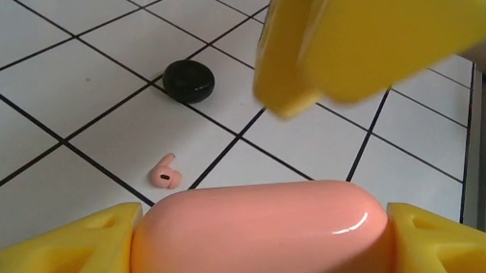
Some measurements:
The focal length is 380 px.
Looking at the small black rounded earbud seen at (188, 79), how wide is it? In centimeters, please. 4.9 cm.
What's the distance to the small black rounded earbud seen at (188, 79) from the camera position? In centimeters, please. 35.1 cm.
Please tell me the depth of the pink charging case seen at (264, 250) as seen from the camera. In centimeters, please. 7.5 cm.
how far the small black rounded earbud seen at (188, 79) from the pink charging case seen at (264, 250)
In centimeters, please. 28.6 cm.
